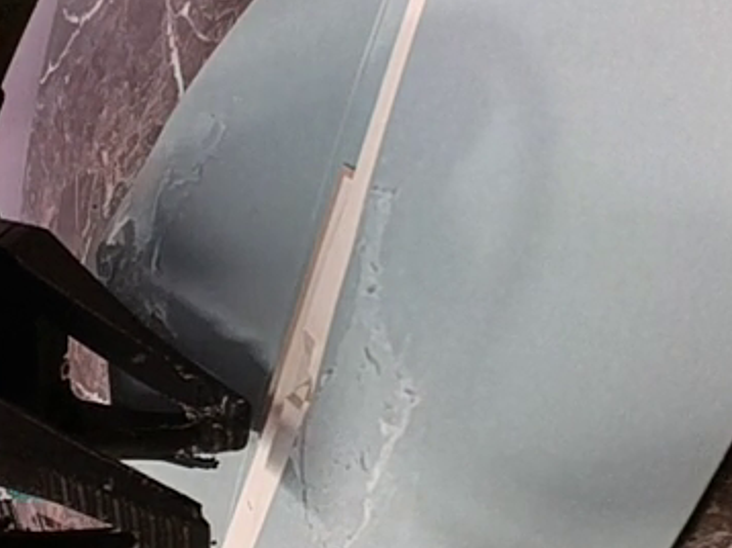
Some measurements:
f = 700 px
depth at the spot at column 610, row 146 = 3.9 in
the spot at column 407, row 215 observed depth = 5.3 in
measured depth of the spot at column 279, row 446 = 6.5 in
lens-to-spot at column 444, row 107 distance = 5.1 in
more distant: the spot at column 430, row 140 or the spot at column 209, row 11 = The spot at column 209, row 11
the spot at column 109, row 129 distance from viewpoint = 12.7 in
